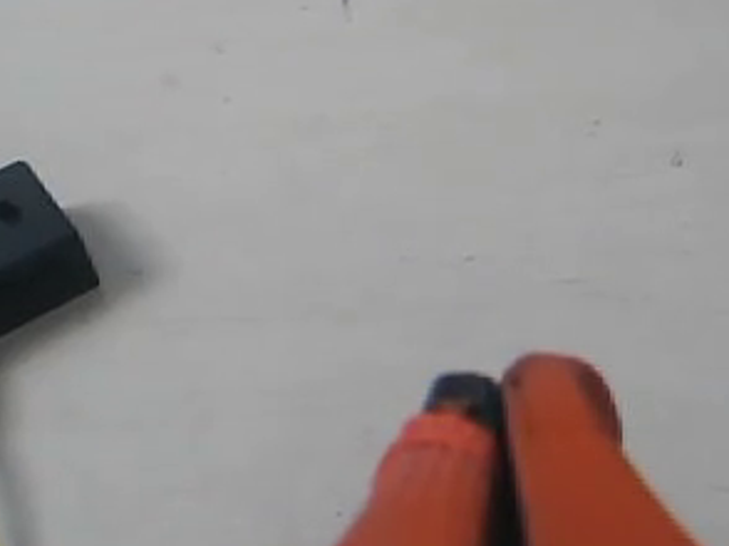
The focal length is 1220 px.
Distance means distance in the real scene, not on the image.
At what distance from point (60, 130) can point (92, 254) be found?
0.266 ft

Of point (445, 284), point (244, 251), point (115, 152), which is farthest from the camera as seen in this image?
point (115, 152)

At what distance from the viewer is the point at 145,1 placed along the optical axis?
0.543 m

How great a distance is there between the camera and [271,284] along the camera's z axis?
391 mm

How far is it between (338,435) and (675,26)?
0.717 ft

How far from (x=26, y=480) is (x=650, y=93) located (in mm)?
238

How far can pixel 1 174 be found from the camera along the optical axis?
420 millimetres

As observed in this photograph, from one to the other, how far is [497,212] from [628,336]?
70mm

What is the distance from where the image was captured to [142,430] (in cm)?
35.7

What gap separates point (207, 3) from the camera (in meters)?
0.532

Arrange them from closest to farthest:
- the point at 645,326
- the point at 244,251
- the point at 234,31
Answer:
the point at 645,326 < the point at 244,251 < the point at 234,31

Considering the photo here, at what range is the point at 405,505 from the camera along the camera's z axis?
0.092 meters

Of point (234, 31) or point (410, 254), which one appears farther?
point (234, 31)

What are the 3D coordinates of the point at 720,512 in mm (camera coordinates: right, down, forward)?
(87, 58, 299)

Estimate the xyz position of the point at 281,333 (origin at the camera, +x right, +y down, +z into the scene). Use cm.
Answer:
(-2.4, 1.8, 37.4)

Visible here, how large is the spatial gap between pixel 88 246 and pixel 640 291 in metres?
0.185

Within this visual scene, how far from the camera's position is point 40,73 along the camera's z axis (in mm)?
512

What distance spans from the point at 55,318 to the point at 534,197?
155 millimetres

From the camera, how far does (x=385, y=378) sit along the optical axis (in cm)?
35.3

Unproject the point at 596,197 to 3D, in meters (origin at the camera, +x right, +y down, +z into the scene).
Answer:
(0.075, -0.024, 0.391)

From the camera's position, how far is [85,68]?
50.9cm

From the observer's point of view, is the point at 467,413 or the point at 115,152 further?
the point at 115,152

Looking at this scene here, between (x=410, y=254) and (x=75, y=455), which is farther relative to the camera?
(x=410, y=254)
